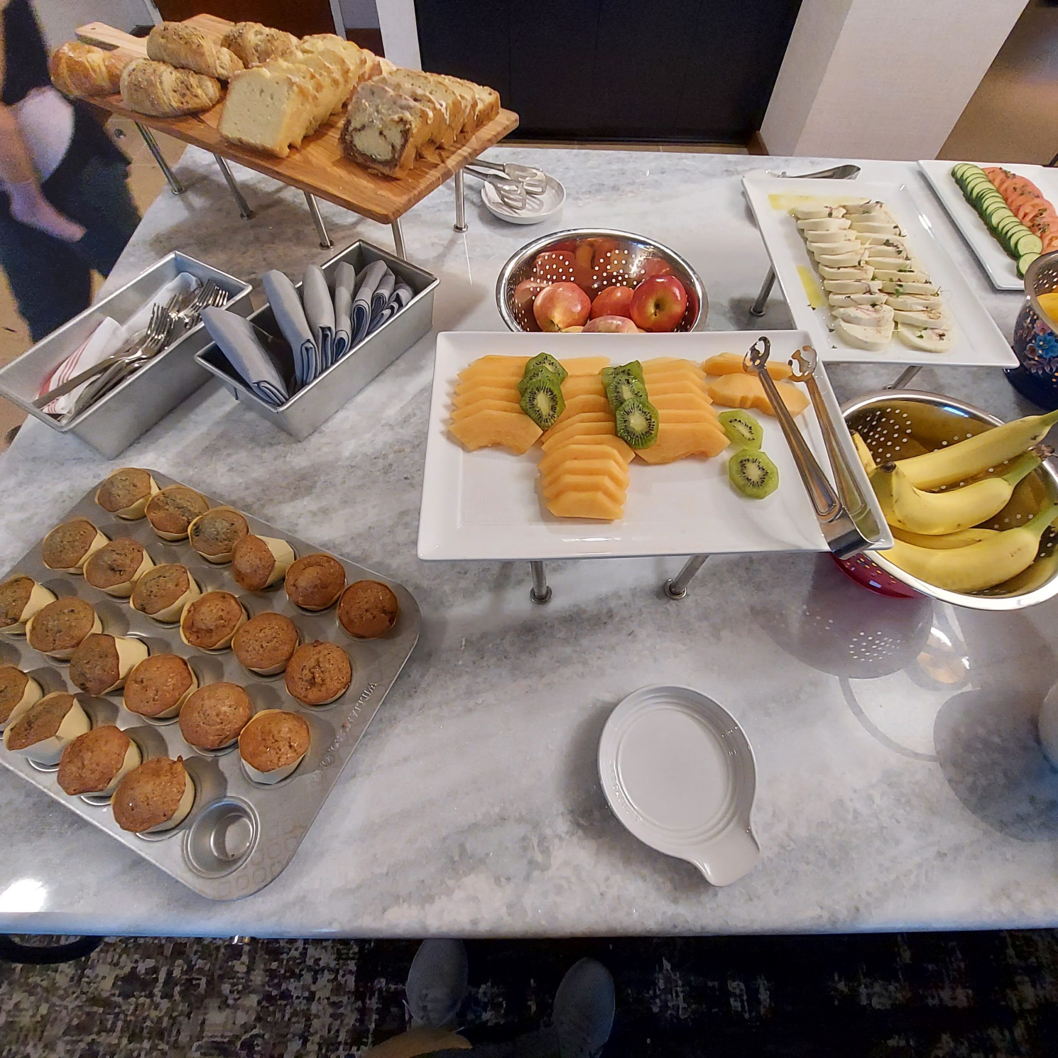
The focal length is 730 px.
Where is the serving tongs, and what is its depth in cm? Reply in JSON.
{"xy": [823, 496], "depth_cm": 65.9}
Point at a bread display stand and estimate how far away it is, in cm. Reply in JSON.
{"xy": [311, 155], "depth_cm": 93.0}
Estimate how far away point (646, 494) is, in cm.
67.4
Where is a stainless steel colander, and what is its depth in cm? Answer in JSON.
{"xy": [594, 270], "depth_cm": 100.7}
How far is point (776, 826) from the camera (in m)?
0.676
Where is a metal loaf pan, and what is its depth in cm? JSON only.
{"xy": [351, 364], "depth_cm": 88.8}
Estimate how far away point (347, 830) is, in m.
0.663
